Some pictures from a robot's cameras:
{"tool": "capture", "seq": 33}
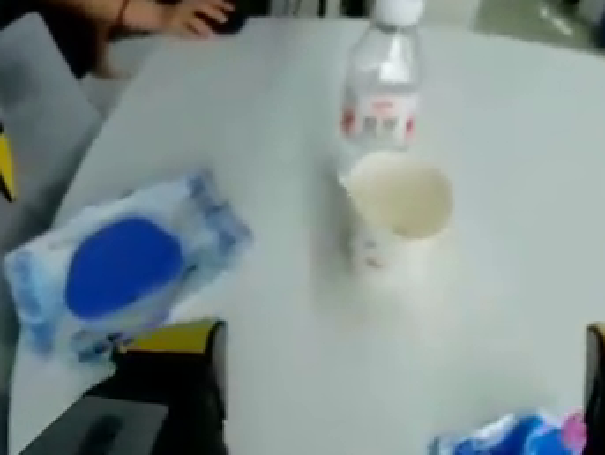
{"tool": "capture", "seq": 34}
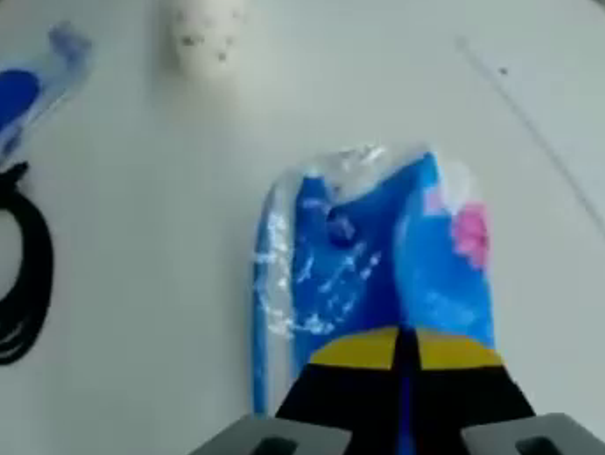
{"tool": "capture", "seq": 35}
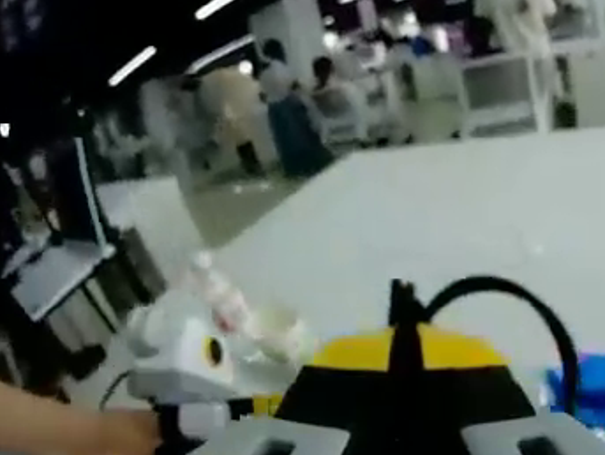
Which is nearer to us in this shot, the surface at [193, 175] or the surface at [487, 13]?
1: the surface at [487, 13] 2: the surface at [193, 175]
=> 1
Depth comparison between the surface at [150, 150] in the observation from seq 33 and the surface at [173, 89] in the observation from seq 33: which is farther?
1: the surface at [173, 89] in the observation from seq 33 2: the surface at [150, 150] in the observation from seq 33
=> 1
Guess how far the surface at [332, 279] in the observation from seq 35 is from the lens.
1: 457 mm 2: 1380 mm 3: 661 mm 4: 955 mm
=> 3
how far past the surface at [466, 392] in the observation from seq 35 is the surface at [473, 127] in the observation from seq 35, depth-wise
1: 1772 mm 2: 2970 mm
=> 1
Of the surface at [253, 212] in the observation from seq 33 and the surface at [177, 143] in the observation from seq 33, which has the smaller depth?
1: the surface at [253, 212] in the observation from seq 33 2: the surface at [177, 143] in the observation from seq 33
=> 1
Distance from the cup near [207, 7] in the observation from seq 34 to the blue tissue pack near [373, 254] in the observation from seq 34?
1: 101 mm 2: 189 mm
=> 2
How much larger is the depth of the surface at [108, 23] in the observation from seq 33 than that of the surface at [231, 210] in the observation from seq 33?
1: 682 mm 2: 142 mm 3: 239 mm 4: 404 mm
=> 3
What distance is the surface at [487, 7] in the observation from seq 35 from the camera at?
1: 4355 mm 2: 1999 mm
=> 2
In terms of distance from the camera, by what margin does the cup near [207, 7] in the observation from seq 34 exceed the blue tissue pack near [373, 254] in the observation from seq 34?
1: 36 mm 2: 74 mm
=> 2
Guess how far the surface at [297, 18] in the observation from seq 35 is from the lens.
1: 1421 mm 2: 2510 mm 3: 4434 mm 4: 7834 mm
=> 3
